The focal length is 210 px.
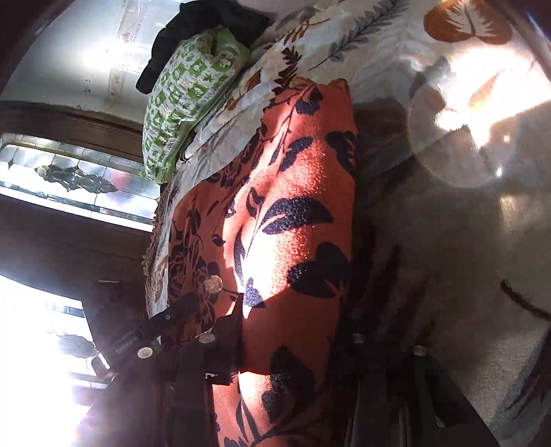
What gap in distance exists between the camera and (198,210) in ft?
0.69

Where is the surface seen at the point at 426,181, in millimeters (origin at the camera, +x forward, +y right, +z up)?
(93, 81, 34)

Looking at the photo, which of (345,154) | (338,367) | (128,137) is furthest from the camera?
(128,137)

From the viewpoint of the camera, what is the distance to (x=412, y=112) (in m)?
0.10

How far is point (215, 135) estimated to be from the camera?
15.14 inches

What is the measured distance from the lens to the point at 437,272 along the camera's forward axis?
0.08 meters

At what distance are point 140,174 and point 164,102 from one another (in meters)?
0.72

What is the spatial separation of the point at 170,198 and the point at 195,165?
21.3 centimetres

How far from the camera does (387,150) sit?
0.11 meters

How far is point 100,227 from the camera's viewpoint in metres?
0.76

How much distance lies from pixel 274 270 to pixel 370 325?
0.218 feet

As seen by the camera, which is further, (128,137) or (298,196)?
(128,137)

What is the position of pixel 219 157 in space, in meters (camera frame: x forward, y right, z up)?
(0.331, -0.102, 0.145)

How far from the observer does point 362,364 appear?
0.218ft

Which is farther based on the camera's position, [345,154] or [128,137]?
[128,137]

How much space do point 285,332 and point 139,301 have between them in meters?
1.09

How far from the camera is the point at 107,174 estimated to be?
792mm

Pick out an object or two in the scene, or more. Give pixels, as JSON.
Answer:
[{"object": "dark garment", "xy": [206, 27]}, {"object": "leaded window", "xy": [69, 179]}]
